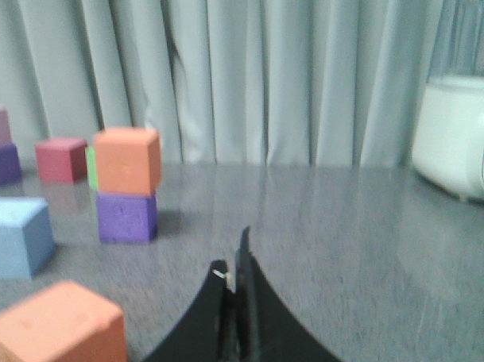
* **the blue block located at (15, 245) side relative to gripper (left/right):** Left.
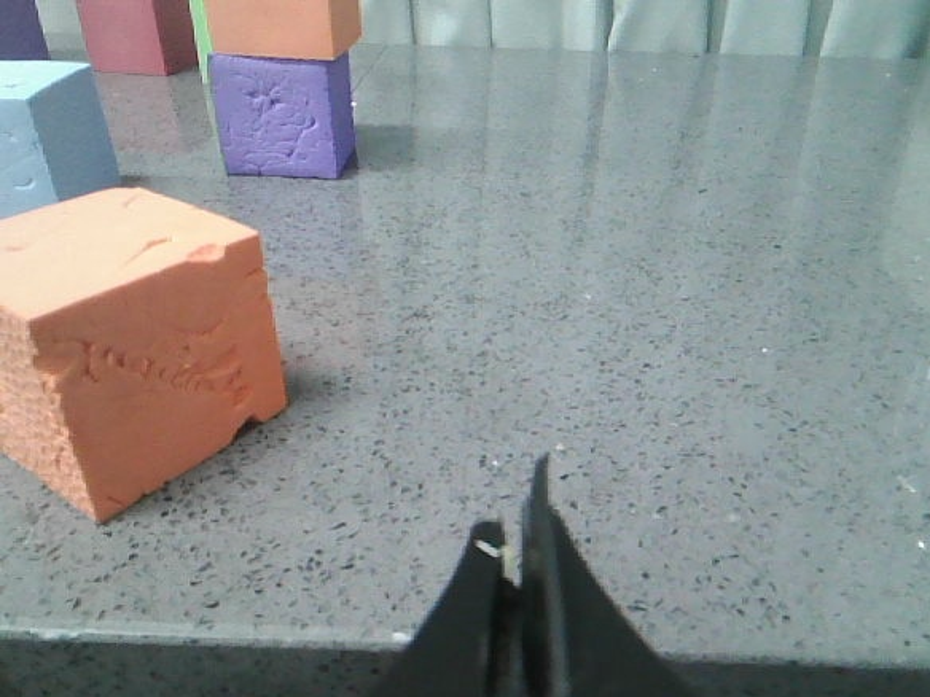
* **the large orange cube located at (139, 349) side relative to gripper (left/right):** Left.
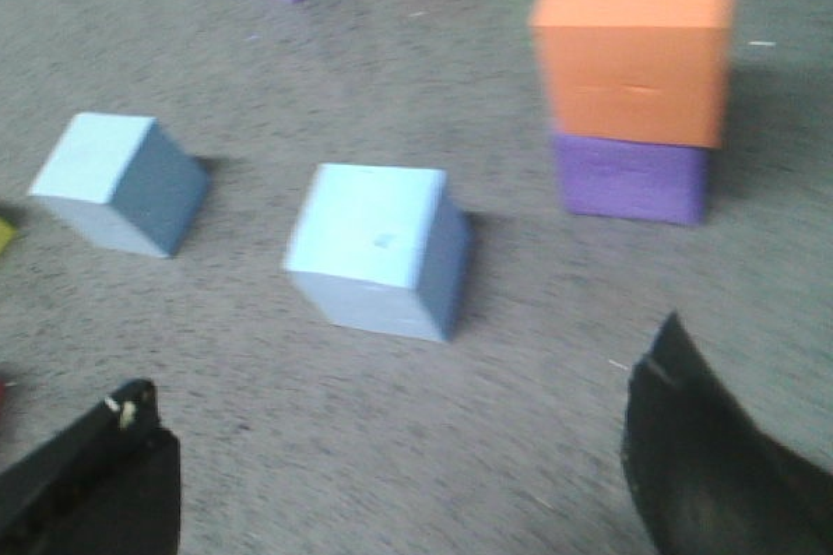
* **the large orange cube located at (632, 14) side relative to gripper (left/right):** Right.
